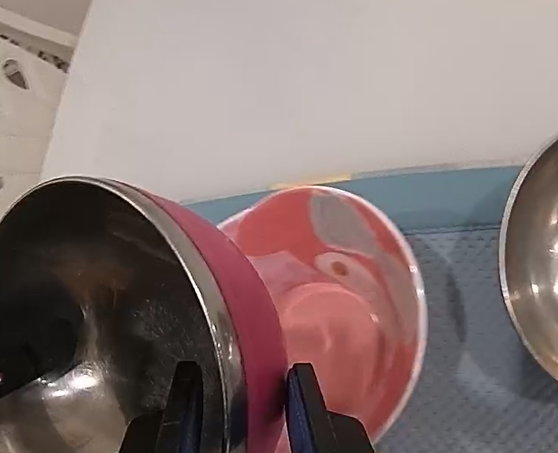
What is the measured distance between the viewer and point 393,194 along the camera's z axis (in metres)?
0.279

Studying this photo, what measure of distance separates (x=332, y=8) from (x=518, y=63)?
15.8 cm

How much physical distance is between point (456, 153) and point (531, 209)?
0.317 feet

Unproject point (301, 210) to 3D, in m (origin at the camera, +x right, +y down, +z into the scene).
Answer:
(0.011, -0.008, 0.238)

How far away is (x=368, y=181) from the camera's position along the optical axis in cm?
28.9

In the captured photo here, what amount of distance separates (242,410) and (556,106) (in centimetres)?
26.5

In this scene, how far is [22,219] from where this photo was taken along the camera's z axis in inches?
5.63

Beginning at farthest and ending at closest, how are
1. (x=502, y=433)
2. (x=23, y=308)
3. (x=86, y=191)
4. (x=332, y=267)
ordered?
(x=332, y=267) > (x=502, y=433) > (x=23, y=308) > (x=86, y=191)

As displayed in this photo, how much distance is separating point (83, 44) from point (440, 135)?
46.2 centimetres

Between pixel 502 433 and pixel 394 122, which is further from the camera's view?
pixel 394 122

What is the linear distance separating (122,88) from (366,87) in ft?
0.855

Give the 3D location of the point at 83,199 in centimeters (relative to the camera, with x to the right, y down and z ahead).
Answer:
(-6.3, -0.9, 14.4)

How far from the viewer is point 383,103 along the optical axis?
1.012 feet

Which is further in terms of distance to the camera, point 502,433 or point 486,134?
point 486,134

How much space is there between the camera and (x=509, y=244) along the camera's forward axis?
18.0 centimetres

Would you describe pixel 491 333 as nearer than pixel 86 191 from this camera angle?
No

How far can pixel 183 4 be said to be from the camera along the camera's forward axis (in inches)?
17.87

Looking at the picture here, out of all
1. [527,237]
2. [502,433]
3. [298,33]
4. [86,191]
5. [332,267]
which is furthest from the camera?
[298,33]

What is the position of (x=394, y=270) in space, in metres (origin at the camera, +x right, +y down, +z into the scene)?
(0.052, 0.019, 0.208)

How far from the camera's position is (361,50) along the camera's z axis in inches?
13.01

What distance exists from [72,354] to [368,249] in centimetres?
14.2

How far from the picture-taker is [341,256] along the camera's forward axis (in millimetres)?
252

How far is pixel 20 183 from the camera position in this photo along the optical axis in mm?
523
